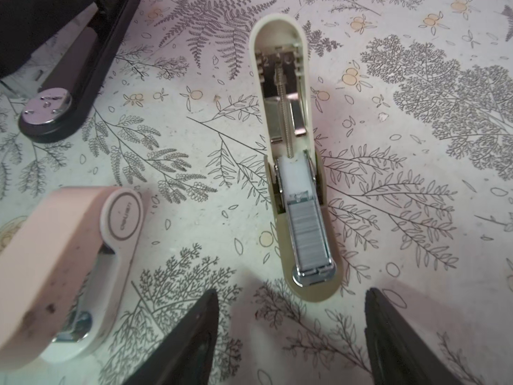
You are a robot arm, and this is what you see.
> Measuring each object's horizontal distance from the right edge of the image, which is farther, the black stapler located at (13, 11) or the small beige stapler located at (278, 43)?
The black stapler.
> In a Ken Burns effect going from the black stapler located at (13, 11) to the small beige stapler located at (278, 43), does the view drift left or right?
Right.
